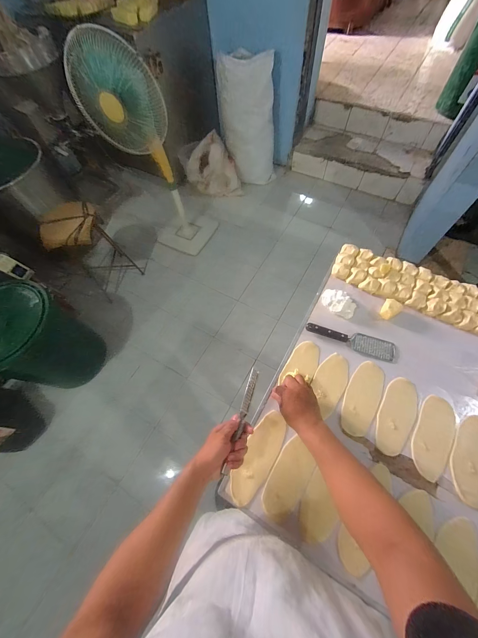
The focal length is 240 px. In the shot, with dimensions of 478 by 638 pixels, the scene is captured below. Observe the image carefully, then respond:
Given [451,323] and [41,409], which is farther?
[41,409]

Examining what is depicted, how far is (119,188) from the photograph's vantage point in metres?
2.245

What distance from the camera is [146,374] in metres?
1.498

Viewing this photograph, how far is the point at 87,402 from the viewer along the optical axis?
1.460 m

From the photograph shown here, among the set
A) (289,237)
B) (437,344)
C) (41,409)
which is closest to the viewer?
(437,344)

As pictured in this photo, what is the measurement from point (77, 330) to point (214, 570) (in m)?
1.599

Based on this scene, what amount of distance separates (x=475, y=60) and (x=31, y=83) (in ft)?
8.959

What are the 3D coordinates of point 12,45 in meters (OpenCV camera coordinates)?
(-1.179, -1.422, 1.271)

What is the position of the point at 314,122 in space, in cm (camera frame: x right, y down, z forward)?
(64.3, -166.9, 207.3)

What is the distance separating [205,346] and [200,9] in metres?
2.210

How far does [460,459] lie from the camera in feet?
1.736

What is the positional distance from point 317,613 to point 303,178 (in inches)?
101.47

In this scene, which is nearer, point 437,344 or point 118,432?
point 437,344

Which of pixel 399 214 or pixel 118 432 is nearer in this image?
pixel 118 432

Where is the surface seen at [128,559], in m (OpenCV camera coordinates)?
(-0.161, 0.349, 0.355)

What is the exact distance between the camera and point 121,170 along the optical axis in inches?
86.01

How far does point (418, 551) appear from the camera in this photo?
0.997 ft

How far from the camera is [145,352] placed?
1.552 m

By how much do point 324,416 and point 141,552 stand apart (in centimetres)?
42.8

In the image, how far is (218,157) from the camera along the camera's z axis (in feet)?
6.240

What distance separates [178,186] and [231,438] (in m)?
2.204

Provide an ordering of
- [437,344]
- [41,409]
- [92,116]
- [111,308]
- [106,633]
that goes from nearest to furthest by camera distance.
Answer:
[106,633], [437,344], [92,116], [41,409], [111,308]

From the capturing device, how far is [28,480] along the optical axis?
1.299 metres
